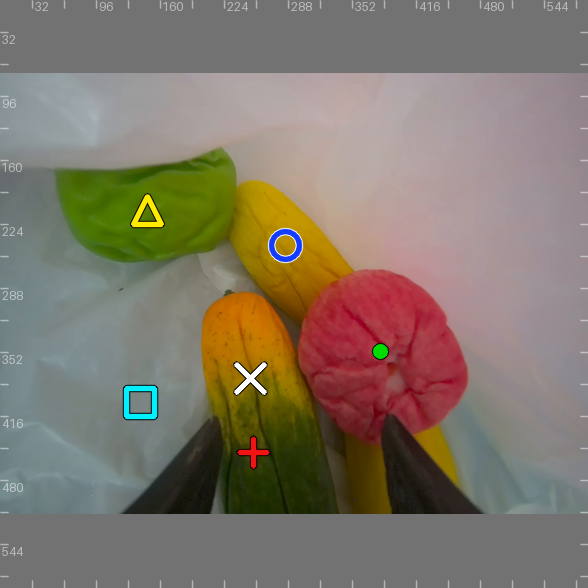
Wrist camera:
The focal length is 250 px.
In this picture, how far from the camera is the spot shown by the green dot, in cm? 9.0
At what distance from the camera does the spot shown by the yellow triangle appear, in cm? 10.5
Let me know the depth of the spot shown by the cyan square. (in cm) 11.9
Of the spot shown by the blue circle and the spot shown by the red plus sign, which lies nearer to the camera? spot shown by the red plus sign
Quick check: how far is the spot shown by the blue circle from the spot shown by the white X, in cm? 7.0
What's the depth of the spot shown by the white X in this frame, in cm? 10.8
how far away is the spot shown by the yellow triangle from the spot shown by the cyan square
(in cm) 8.2
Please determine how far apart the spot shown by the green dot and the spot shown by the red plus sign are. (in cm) 6.2
